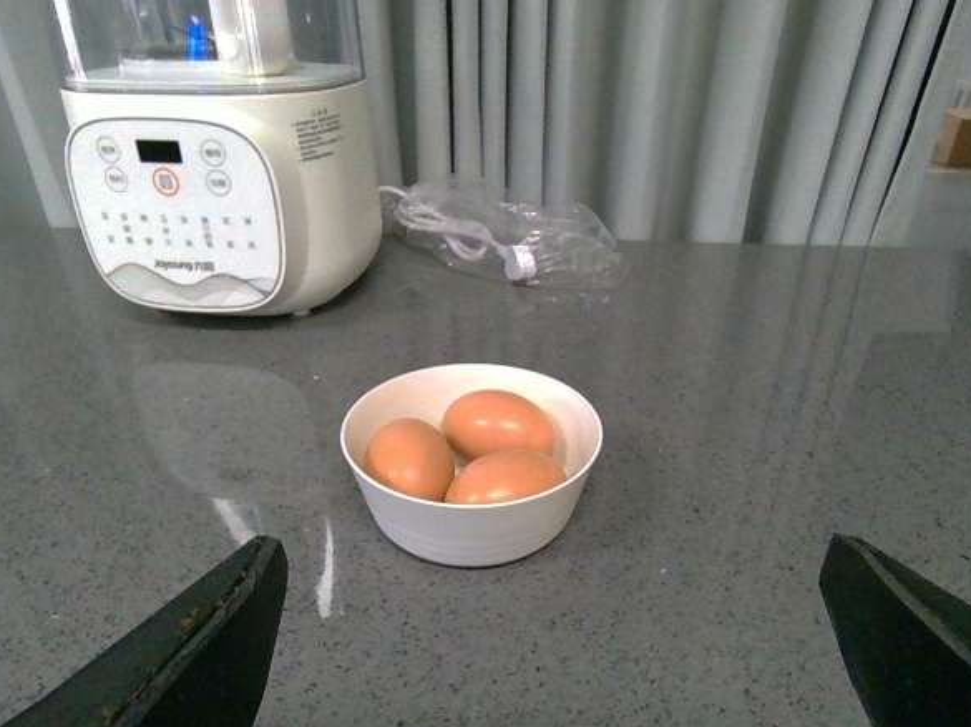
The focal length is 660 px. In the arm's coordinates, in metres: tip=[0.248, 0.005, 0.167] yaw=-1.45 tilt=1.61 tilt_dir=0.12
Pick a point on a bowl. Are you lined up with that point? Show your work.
Bowl: pixel (483, 535)
Where the gripper would land if it went straight down: below the image
Error right in the image ≈ -0.013 m
Error up in the image ≈ 0.137 m
Image right, in the arm's axes = (cos(yaw), sin(yaw)) = (cos(-1.45), sin(-1.45)) = (0.121, -0.993)
Image up, in the arm's axes = (-sin(yaw), cos(yaw)) = (0.993, 0.121)
Move = error right * image right + error up * image up = -0.013 * (0.121, -0.993) + 0.137 * (0.993, 0.121) = (0.134, 0.029) m
Goal = tip + move = (0.248, 0.005) + (0.134, 0.029) = (0.382, 0.034) m
Length of the move = sqrt(0.134^2 + 0.029^2) = 0.137 m
Lined up (within 0.02 m)? 0.137 >= 0.02, so no
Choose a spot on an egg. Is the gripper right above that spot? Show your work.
Egg: pixel (407, 455)
Where the gripper would land if it went straight down: below the image
Error right in the image ≈ -0.046 m
Error up in the image ≈ 0.171 m
Image right, in the arm's axes = (cos(yaw), sin(yaw)) = (cos(-1.45), sin(-1.45)) = (0.121, -0.993)
Image up, in the arm's axes = (-sin(yaw), cos(yaw)) = (0.993, 0.121)
Move = error right * image right + error up * image up = -0.046 * (0.121, -0.993) + 0.171 * (0.993, 0.121) = (0.164, 0.066) m
Goal = tip + move = (0.248, 0.005) + (0.164, 0.066) = (0.412, 0.071) m
Length of the move = sqrt(0.164^2 + 0.066^2) = 0.177 m
Lined up (within 0.02 m)? 0.177 >= 0.02, so no
